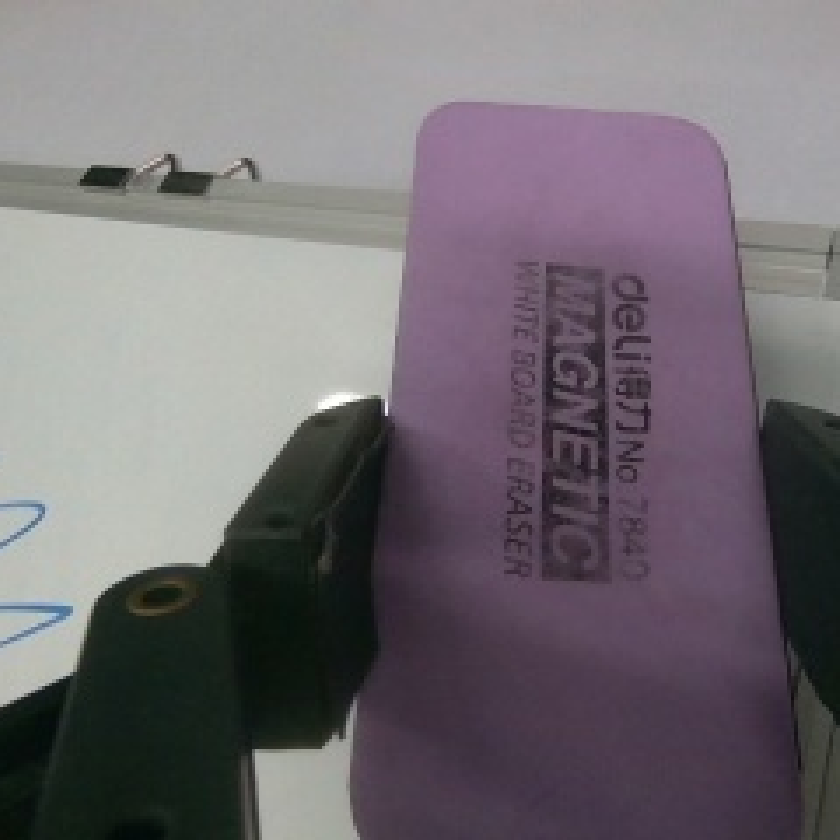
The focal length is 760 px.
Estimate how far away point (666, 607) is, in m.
0.087
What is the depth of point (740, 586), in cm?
8.8
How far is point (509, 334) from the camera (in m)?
0.102
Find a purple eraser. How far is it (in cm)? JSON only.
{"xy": [575, 698], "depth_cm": 8.4}
